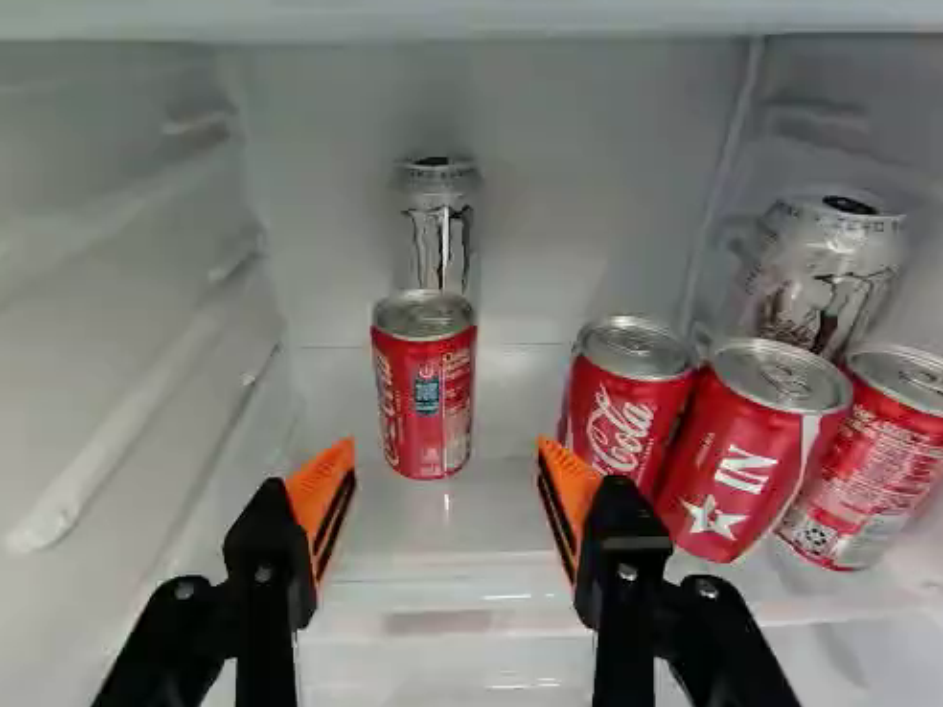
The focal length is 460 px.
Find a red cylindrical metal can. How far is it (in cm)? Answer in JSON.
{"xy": [771, 403], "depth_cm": 18.2}
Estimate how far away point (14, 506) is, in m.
0.15
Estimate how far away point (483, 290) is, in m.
0.40
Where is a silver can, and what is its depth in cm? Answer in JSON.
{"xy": [821, 255], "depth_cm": 21.1}
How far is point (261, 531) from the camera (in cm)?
12.5
